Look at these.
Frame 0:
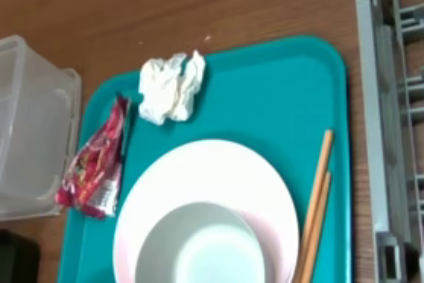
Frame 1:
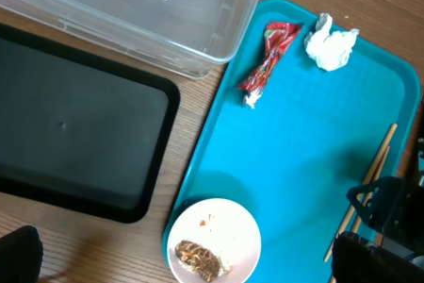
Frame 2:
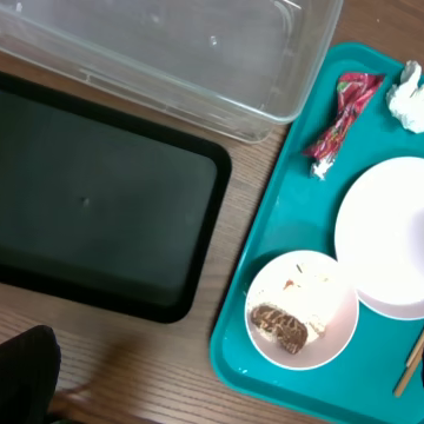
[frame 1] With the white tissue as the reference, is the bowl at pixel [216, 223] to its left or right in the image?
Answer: Left.
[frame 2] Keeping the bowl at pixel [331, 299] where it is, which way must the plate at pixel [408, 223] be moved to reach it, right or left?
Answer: Left.
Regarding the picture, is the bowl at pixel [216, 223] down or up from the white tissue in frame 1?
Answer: Down.
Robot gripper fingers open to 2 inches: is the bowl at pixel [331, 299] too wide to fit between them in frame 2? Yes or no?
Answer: Yes.
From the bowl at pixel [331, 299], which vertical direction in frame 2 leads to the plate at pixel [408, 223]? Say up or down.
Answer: Up.
